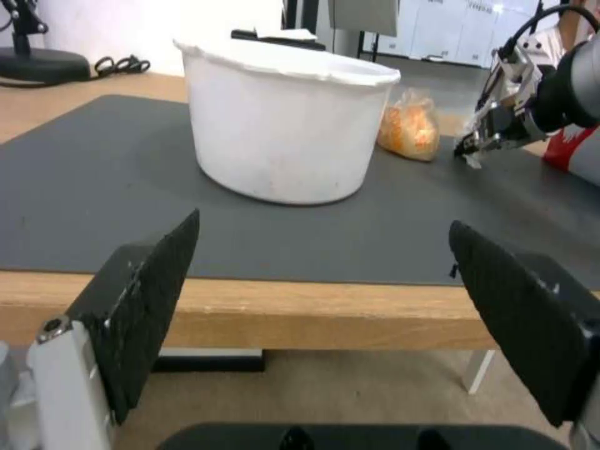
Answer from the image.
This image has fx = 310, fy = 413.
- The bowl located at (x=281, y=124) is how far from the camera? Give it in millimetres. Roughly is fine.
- 250 mm
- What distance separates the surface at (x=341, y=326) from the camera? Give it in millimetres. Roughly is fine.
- 200 mm
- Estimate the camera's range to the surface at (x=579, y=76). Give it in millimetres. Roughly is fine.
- 304 mm
